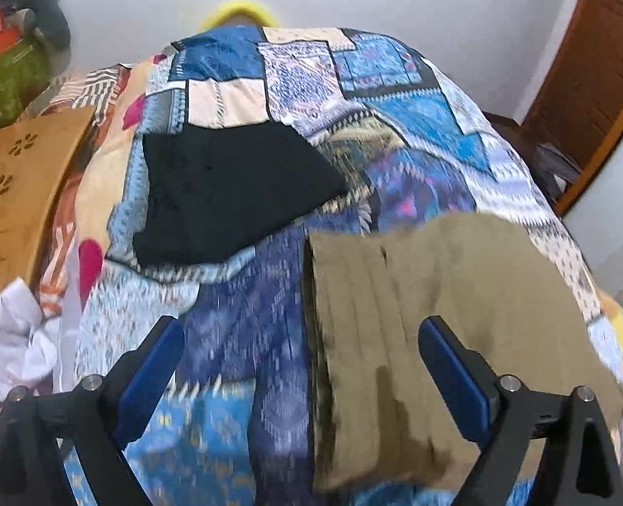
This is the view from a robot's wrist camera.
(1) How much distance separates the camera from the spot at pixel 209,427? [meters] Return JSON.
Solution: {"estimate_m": 0.195}
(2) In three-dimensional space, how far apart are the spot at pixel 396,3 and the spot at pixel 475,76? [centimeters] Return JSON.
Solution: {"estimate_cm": 81.9}
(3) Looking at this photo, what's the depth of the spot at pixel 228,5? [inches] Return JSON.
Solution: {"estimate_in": 38.6}
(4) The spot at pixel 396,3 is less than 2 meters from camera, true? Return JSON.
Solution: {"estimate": true}
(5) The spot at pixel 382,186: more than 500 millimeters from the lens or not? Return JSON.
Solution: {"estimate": false}
